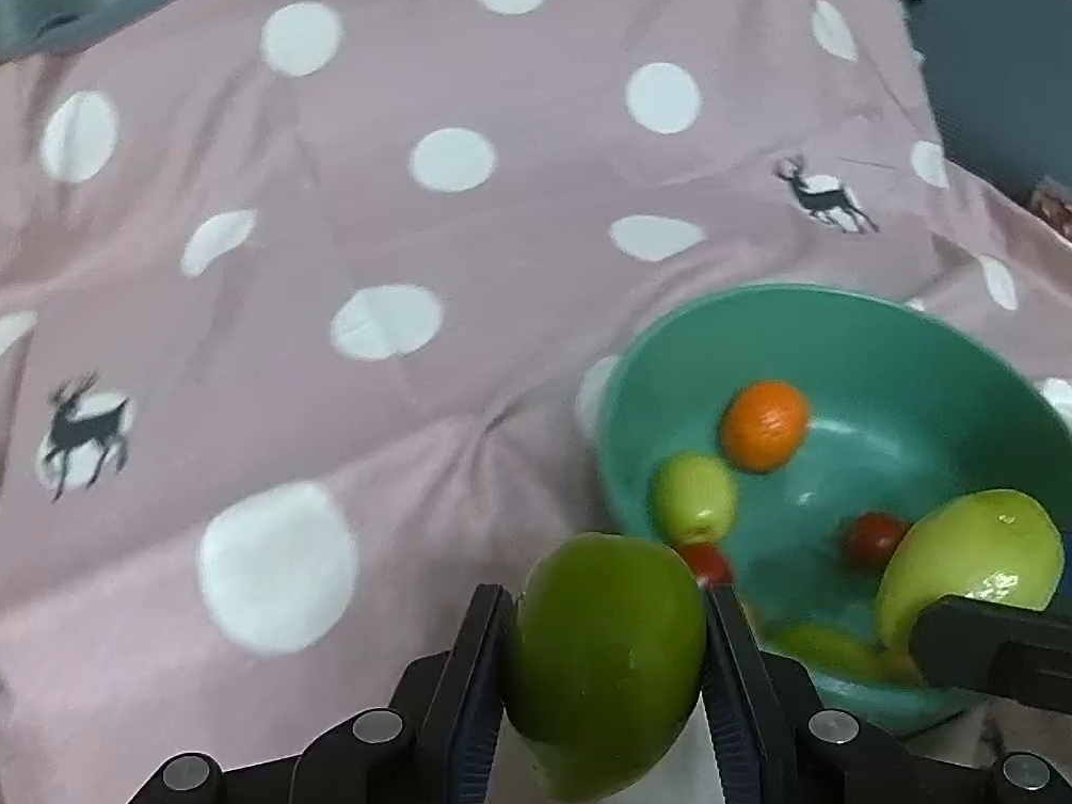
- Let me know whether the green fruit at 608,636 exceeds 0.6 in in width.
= Yes.
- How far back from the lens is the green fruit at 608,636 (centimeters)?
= 9.5
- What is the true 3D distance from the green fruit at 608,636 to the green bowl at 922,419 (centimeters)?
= 27.1
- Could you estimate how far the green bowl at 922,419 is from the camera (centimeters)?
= 30.9
